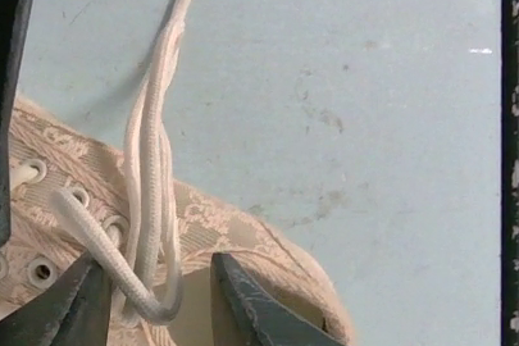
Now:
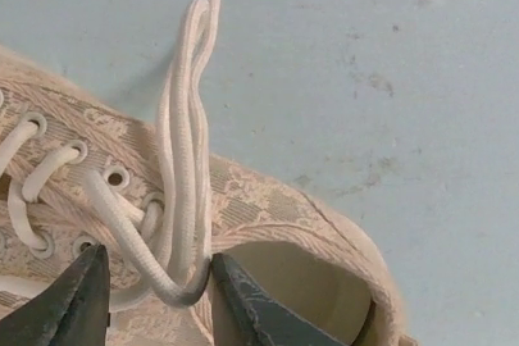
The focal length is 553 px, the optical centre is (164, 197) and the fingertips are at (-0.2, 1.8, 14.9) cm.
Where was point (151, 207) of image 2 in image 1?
[111, 230]
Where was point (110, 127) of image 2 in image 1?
[71, 147]
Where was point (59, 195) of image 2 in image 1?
[16, 215]
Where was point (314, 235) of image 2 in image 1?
[272, 261]
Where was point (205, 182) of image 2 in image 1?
[171, 206]
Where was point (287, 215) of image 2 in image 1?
[246, 242]
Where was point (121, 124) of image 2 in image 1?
[81, 145]
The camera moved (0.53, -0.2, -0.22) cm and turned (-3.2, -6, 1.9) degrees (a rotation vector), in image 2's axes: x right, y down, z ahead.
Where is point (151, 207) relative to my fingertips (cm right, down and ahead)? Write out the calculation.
Same point in image 1: (111, 230)
Lens distortion: small
Corrected for the turn = (111, 230) rotated by (3.2, 6, -1.9) degrees = (170, 200)
Shift in x = 170 - 151 = 19 px
Pixels from centre = 170 - 164 = 6 px
Depth = (focal length * move right - pixels from centre * move ahead) / shift = (553 * 0.53 - 6 * (-0.22)) / 19 = (293.09 - (-1.32)) / 19 = 294.41 / 19 = 15.5 cm
Right of the camera = (x - centre x) * depth / focal length = (151 - 164) * 15.5 / 553 = -0.4 cm
Down from the camera = (y - centre y) * depth / focal length = (207 - 197) * 15.5 / 553 = 0.3 cm
From the fingertips = (right, down, depth) - fingertips = (-0.4, 0.3, 15.5) - (-0.2, 1.8, 14.9) = (-0.2, -1.5, 0.6) cm
Between the fingers? maybe
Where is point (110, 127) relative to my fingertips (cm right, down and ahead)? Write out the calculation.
Same point in image 1: (71, 147)
Lens distortion: small
Corrected for the turn = (71, 147) rotated by (3.2, 6, -1.9) degrees = (127, 119)
Shift in x = 127 - 110 = 17 px
Pixels from centre = 127 - 164 = -37 px
Depth = (focal length * move right - pixels from centre * move ahead) / shift = (553 * 0.53 - (-37) * (-0.22)) / 17 = (293.09 - 8.14) / 17 = 284.95 / 17 = 16.8 cm
Right of the camera = (x - centre x) * depth / focal length = (110 - 164) * 16.8 / 553 = -1.6 cm
Down from the camera = (y - centre y) * depth / focal length = (127 - 197) * 16.8 / 553 = -2.1 cm
From the fingertips = (right, down, depth) - fingertips = (-1.6, -2.1, 16.8) - (-0.2, 1.8, 14.9) = (-1.4, -3.9, 1.9) cm
Between the fingers? no
